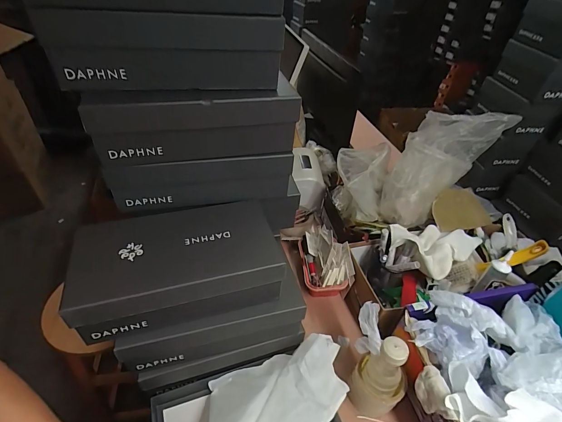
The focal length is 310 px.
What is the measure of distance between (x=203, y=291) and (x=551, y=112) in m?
0.930

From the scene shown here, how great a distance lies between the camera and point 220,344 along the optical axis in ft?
1.675

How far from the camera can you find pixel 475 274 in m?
0.707

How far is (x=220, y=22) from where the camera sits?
41.5cm

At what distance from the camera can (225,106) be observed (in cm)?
44.3

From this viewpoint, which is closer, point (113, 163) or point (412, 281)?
point (113, 163)

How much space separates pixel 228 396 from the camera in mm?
532

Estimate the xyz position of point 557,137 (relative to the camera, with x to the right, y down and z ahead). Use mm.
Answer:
(683, -181, 792)

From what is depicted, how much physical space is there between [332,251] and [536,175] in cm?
61.9

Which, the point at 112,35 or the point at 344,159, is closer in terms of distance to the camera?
the point at 112,35

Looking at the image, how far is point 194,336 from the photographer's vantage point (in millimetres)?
474

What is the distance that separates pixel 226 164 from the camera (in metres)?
0.510

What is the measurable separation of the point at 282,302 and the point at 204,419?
269 millimetres

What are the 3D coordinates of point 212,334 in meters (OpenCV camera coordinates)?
(-0.108, 0.196, 0.486)

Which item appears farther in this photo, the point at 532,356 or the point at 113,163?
the point at 532,356

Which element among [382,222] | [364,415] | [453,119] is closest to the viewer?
[364,415]

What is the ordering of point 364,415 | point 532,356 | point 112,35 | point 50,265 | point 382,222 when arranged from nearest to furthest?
point 112,35 → point 532,356 → point 364,415 → point 382,222 → point 50,265

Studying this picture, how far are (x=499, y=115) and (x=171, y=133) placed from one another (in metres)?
0.680

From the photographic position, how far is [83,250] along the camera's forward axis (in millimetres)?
445

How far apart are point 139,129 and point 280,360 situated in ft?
1.501

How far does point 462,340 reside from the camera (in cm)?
50.7

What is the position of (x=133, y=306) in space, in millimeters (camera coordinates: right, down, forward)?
(-198, 128, 411)

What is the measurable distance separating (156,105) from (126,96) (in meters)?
0.041
